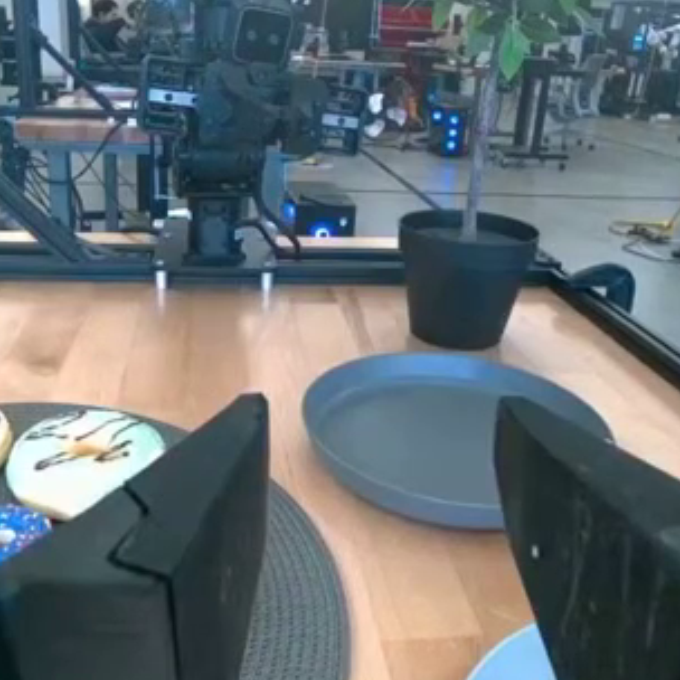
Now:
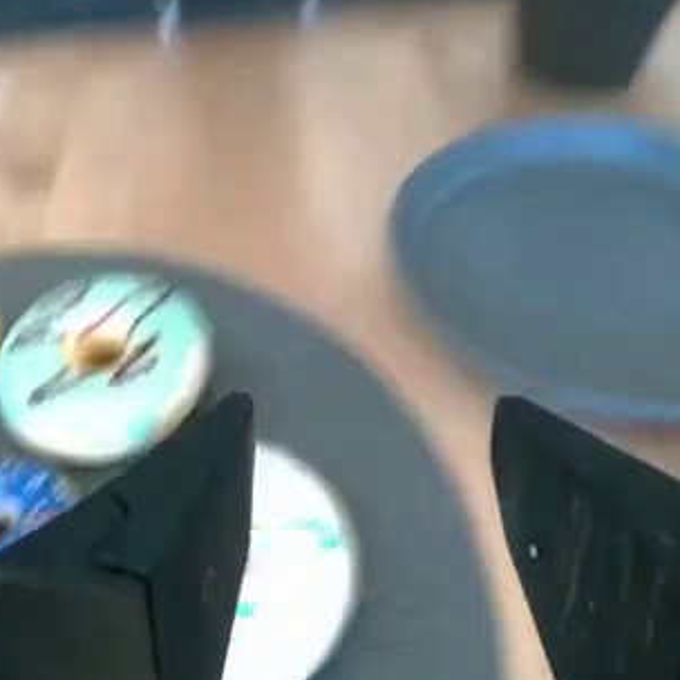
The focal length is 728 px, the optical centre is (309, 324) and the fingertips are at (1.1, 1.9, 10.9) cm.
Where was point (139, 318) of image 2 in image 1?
[118, 432]
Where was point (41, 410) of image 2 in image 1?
[42, 474]
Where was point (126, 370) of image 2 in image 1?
[106, 456]
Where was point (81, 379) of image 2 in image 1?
[74, 458]
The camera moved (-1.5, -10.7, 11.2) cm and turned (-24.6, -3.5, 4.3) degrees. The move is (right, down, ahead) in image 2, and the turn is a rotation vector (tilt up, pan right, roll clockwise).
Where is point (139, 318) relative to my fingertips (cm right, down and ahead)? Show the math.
In image 1: (118, 432)
Lens distortion: small
With the camera's turn undone = (118, 432) rotated by (24.6, 3.5, -4.3) degrees = (158, 127)
Disparity in y = 127 - 318 = -191 px
Pixels from centre = 127 - 324 = -197 px
Depth = (focal length * move down - pixels from centre * move ahead) / disparity = (728 * (-10.7) - (-197) * 11.2) / (-191) = (-7789.6 - (-2206.4)) / (-191) = -5583.2 / (-191) = 29.2 cm
Right of the camera = (x - centre x) * depth / focal length = (139 - 309) * 29.2 / 728 = -6.8 cm
Down from the camera = (y - centre y) * depth / focal length = (318 - 324) * 29.2 / 728 = -0.2 cm
Offset = (right, down, depth) - fingertips = (-6.8, -0.2, 29.2) - (1.1, 1.9, 10.9) = (-7.9, -2.1, 18.3) cm
Between the fingers? no
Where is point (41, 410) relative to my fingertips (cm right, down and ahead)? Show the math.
In image 1: (42, 474)
Lens distortion: small
With the camera's turn undone = (42, 474) rotated by (24.6, 3.5, -4.3) degrees = (92, 175)
Disparity in y = 175 - 410 = -235 px
Pixels from centre = 175 - 324 = -149 px
Depth = (focal length * move down - pixels from centre * move ahead) / disparity = (728 * (-10.7) - (-149) * 11.2) / (-235) = (-7789.6 - (-1668.8)) / (-235) = -6120.8 / (-235) = 26.0 cm
Right of the camera = (x - centre x) * depth / focal length = (41 - 309) * 26.0 / 728 = -9.6 cm
Down from the camera = (y - centre y) * depth / focal length = (410 - 324) * 26.0 / 728 = 3.1 cm
Offset = (right, down, depth) - fingertips = (-9.6, 3.1, 26.0) - (1.1, 1.9, 10.9) = (-10.7, 1.2, 15.1) cm
Between the fingers? no
